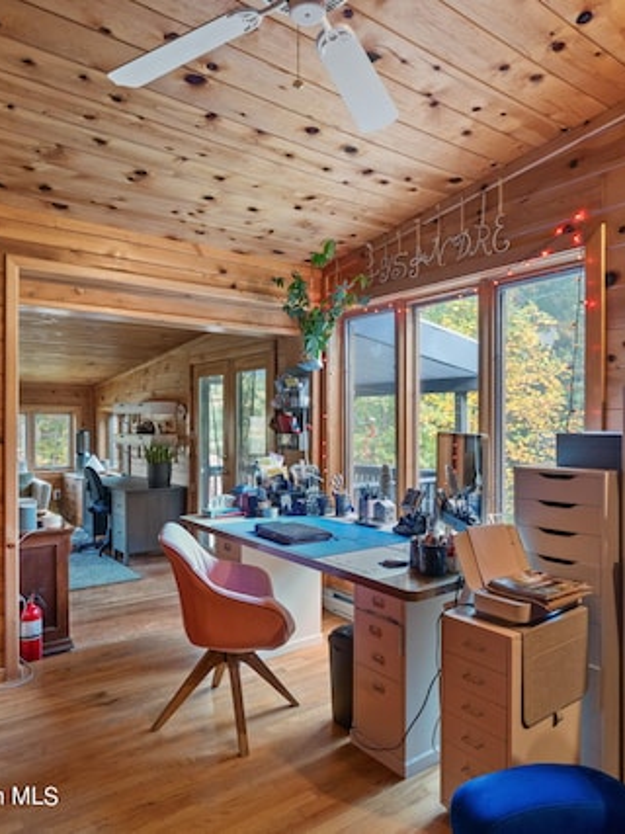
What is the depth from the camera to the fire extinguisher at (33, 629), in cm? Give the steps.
Edges: (31, 597), (31, 662)
Actual size across the view ≈ 35.7 cm
Apparent size = 662 - 597 = 65 px
Focal length ≈ 600 px
Depth = focal length · actual size / apparent size = 600 · 35.7 / 65 = 329.5 cm
